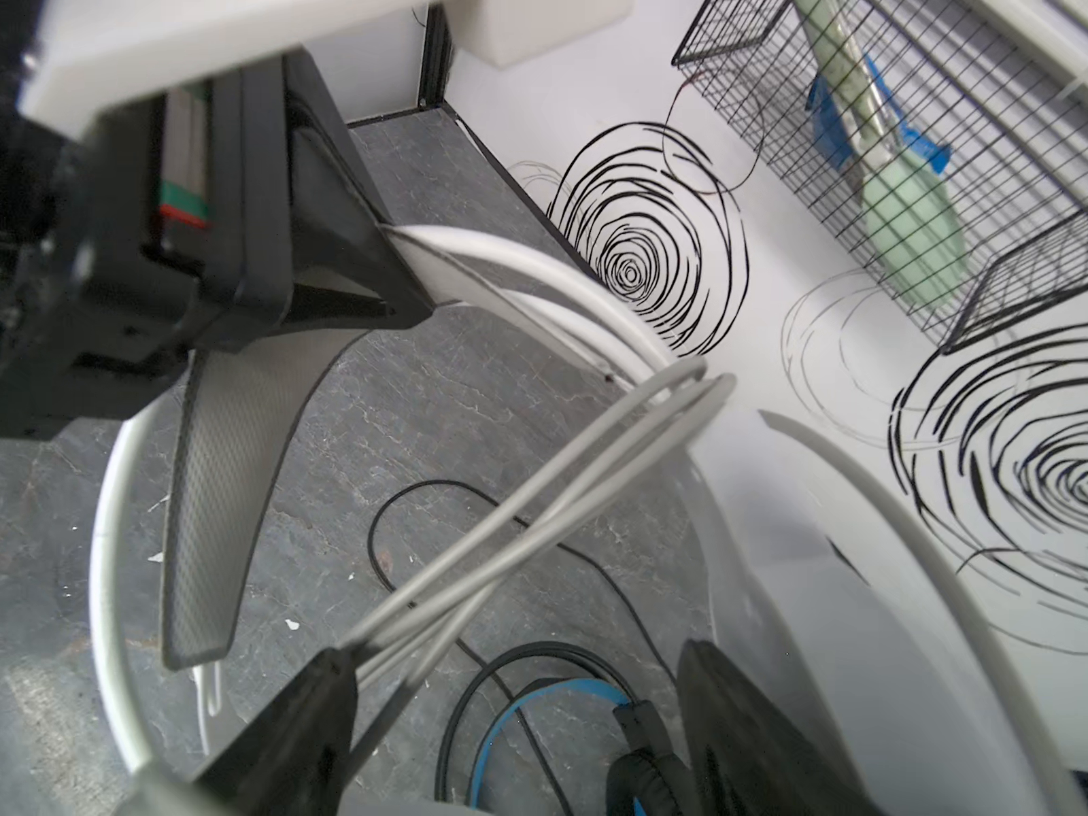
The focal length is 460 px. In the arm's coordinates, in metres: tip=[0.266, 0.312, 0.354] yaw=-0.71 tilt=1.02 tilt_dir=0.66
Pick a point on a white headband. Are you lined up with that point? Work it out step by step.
White headband: pixel (568, 275)
Going straight down, the gripper lands at: (381, 682)
Error right in the image ≈ 0.010 m
Error up in the image ≈ 0.086 m
Image right, in the arm's axes = (cos(yaw), sin(yaw)) = (cos(-0.71), sin(-0.71)) = (0.758, -0.652)
Image up, in the arm's axes = (-sin(yaw), cos(yaw)) = (0.652, 0.758)
Move = error right * image right + error up * image up = 0.010 * (0.758, -0.652) + 0.086 * (0.652, 0.758) = (0.064, 0.059) m
Goal = tip + move = (0.266, 0.312) + (0.064, 0.059) = (0.330, 0.371) m
Length of the move = sqrt(0.064^2 + 0.059^2) = 0.087 m
Lined up (within 0.02 m)? 0.087 >= 0.02, so no
